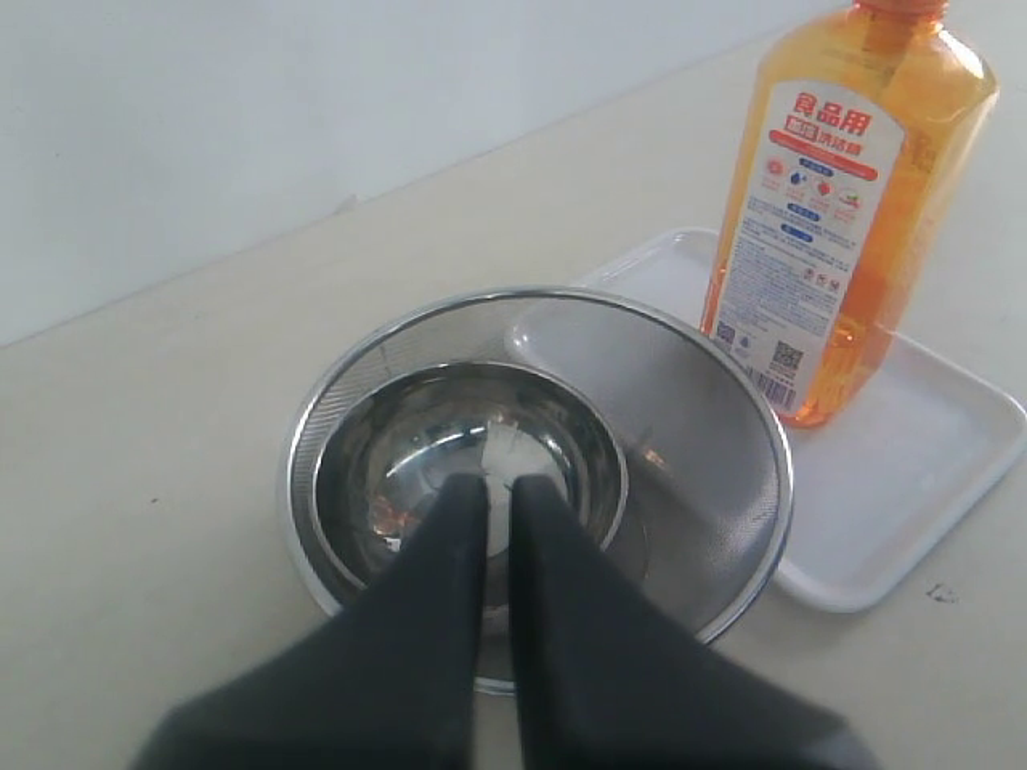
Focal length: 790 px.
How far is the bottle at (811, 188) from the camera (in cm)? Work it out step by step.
Actual span ≈ 9.4 cm
Opposite edges: (738, 157), (929, 240)
Apparent span = √((929 - 738)² + (240 - 157)²) = 208 px
Depth = focal length · actual span / apparent span = 790 · 9.4 / 208 = 35.7 cm
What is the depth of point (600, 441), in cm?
35.3
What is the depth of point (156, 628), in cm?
36.9
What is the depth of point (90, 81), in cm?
45.3
